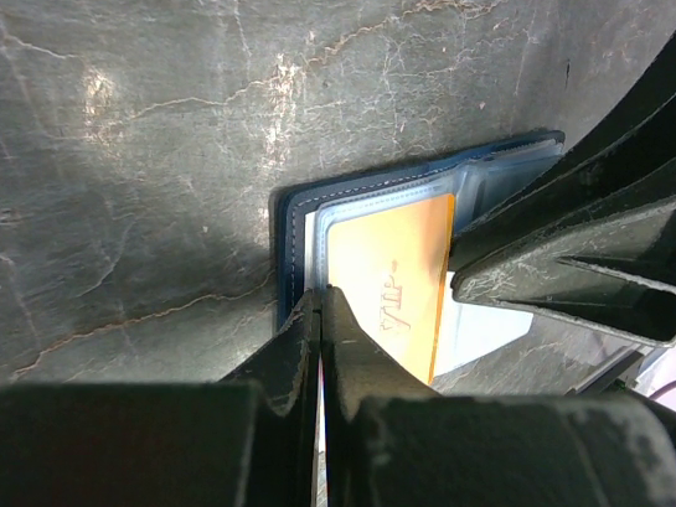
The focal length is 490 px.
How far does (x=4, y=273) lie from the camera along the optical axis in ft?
0.307

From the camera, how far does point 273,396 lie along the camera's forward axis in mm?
73

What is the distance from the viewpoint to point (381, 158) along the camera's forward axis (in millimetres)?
154

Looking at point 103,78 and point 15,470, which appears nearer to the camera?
point 15,470

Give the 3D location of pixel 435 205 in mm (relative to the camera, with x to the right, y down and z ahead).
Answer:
(34, -17, 171)

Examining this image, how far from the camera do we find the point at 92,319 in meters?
0.109

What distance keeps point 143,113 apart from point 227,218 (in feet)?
0.111

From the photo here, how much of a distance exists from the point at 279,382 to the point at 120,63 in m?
0.069

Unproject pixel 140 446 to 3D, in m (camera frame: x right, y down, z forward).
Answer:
(-0.013, 0.012, 0.031)

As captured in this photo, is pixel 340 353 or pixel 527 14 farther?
pixel 527 14

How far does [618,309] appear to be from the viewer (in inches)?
7.17

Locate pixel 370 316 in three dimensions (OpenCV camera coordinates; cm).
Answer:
(1.1, 2.2, 17.1)

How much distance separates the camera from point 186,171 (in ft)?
0.366

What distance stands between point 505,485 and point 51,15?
99 mm

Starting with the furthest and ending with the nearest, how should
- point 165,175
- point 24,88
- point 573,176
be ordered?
point 573,176
point 165,175
point 24,88

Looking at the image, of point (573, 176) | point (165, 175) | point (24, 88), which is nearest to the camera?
point (24, 88)

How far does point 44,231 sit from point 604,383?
0.513 meters

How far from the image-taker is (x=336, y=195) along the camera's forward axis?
143 millimetres

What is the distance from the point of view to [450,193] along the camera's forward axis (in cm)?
17.5

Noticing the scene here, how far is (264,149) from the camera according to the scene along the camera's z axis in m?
0.124

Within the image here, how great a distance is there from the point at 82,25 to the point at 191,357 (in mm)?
84

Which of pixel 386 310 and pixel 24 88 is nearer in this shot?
pixel 24 88

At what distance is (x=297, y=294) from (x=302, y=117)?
0.052 m
